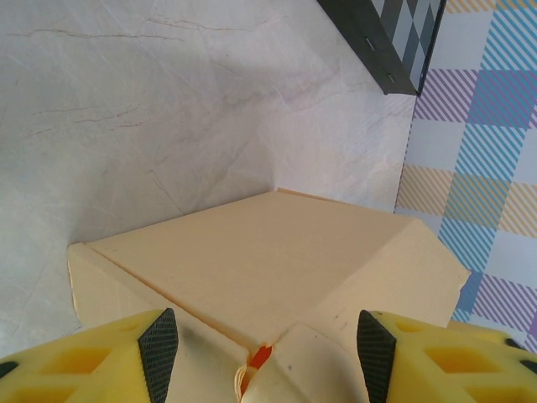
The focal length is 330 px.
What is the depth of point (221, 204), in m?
0.211
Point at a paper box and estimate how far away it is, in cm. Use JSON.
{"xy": [278, 269], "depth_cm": 12.7}
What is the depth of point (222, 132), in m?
0.197
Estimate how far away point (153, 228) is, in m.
0.165
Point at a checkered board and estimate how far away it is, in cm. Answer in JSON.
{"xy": [390, 34], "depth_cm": 27.0}
